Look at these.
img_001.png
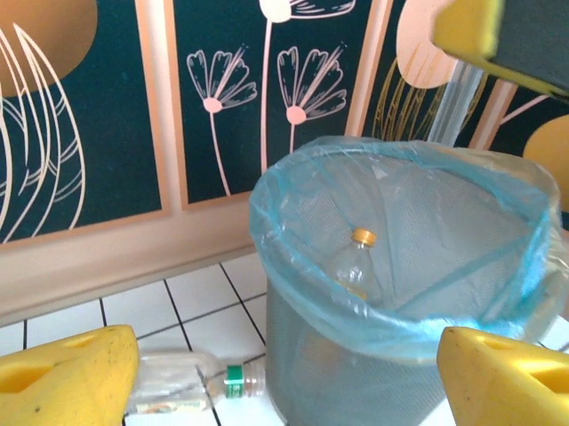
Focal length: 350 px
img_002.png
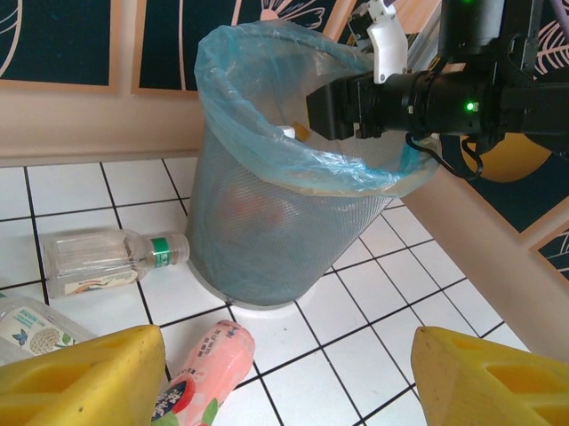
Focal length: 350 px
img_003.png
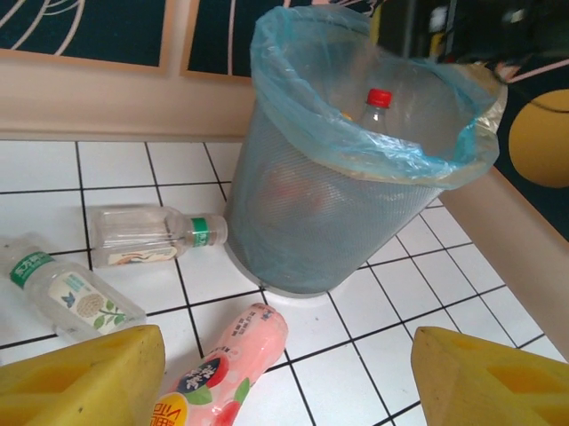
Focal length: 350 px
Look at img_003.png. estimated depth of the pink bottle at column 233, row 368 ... 0.341 metres
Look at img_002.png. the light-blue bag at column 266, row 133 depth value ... 0.269 metres
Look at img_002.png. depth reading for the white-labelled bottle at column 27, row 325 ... 0.323 metres
